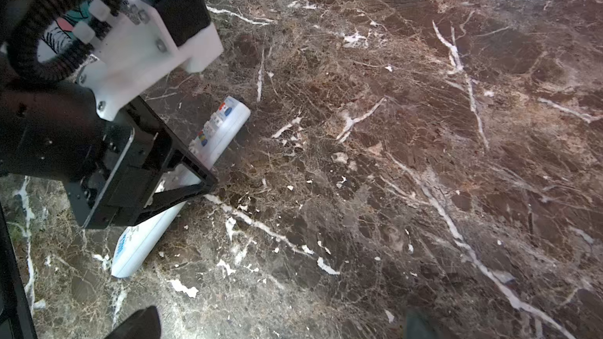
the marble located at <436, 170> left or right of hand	Right
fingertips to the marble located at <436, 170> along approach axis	6.2 inches
